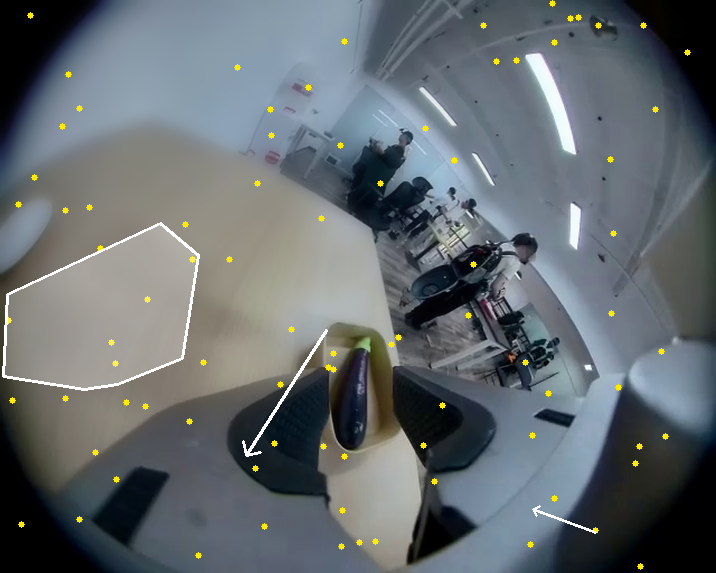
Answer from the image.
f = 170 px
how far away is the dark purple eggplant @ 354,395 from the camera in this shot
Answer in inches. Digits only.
7.8
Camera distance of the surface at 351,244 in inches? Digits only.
18.6
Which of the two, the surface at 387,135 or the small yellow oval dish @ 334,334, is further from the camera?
surface at 387,135
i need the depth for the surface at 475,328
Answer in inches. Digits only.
135.0
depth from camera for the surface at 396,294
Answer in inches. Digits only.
76.1
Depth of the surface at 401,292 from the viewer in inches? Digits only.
81.2
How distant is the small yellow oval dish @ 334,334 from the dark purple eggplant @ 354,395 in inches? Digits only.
3.8
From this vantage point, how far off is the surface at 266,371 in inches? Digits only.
6.8
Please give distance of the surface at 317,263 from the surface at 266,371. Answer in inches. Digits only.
8.8
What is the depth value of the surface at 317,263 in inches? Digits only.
13.3
